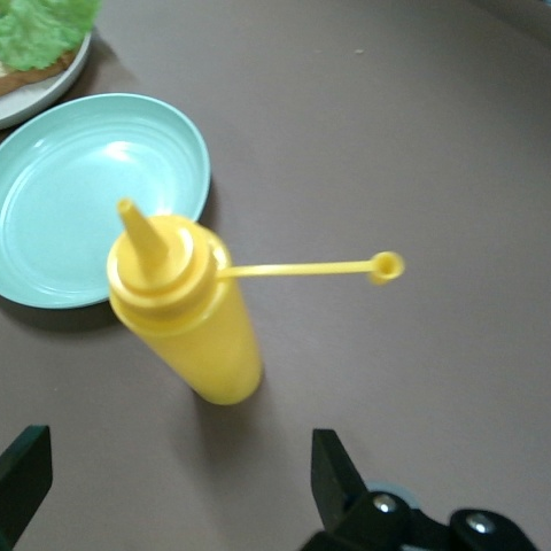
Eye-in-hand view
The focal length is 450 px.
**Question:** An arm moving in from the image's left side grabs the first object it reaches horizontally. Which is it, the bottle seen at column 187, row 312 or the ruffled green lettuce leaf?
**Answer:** the ruffled green lettuce leaf

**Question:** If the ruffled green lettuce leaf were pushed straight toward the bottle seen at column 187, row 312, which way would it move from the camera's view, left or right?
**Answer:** right

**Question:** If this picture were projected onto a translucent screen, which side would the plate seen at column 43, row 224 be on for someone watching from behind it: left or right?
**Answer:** right

